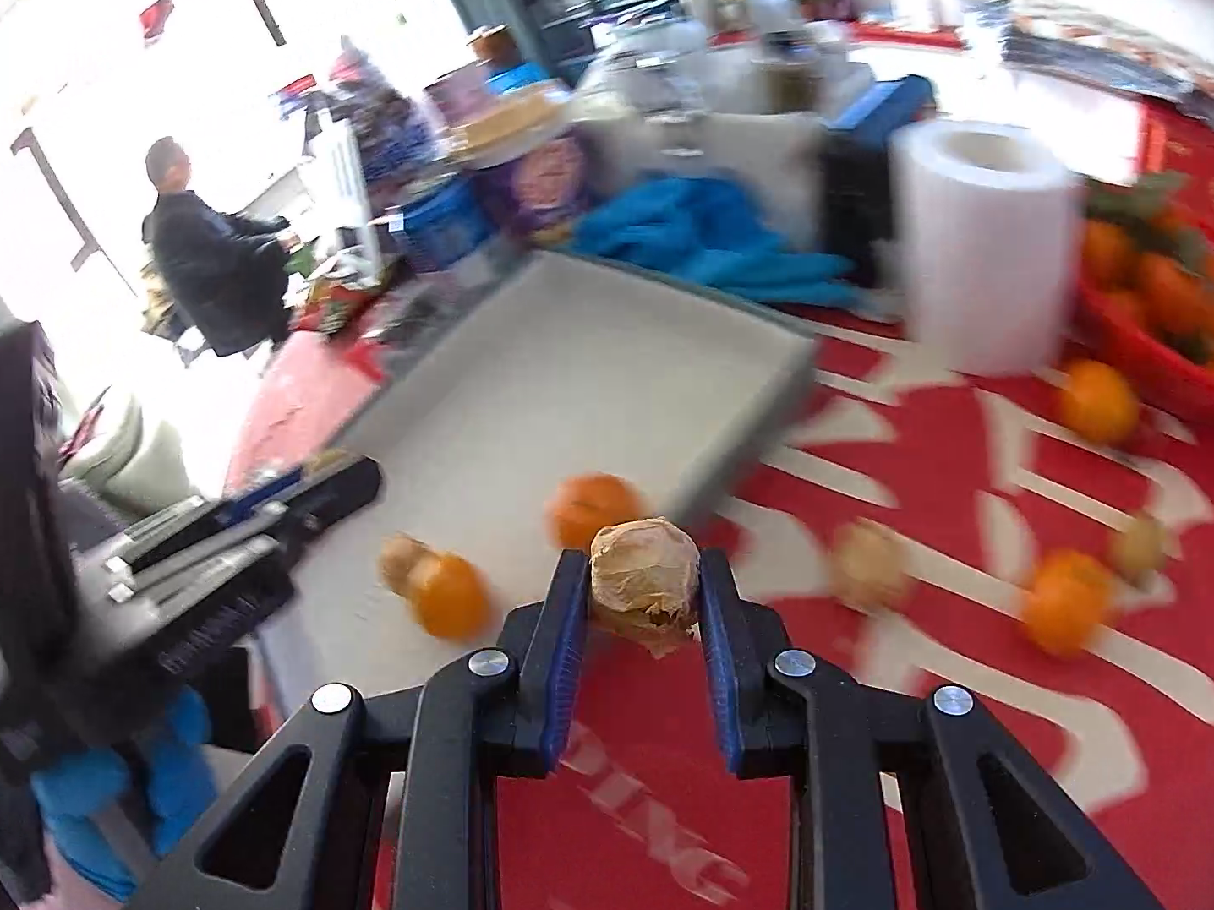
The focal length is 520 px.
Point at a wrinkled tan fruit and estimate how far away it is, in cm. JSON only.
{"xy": [643, 595], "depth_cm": 10.4}
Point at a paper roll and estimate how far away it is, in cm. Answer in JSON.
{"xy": [986, 248], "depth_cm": 16.1}
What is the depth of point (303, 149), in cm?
36.7
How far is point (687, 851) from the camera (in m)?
0.129
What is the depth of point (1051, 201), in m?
0.136
